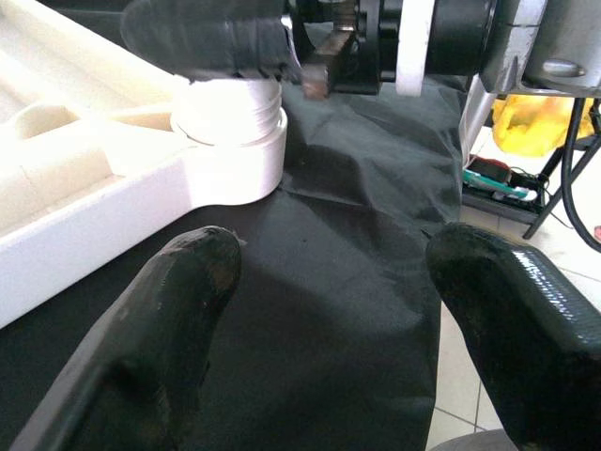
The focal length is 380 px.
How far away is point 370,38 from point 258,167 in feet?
0.328

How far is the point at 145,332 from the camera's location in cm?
6.0

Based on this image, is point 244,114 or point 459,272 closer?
point 459,272

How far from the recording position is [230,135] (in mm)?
195

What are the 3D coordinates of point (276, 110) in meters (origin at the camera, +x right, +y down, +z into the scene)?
(-0.016, -0.062, 0.202)

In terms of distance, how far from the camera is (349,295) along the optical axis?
0.197m

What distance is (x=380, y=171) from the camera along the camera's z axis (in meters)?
0.251

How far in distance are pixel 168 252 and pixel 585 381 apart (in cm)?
7.6

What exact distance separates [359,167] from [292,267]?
8.8cm

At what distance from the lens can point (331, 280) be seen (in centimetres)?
20.2

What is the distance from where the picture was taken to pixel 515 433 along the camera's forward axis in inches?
2.70

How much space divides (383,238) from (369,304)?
0.043 metres

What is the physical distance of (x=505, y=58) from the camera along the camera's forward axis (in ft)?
0.405

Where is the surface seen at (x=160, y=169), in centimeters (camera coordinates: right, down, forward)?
(-7.0, -2.7, 18.0)

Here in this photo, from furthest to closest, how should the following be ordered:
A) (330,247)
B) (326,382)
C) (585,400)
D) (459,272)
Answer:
(330,247) > (326,382) > (459,272) > (585,400)

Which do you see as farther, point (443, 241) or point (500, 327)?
point (443, 241)

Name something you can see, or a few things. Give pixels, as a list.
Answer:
- yellow bag (548, 122)

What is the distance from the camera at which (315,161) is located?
25.6 centimetres
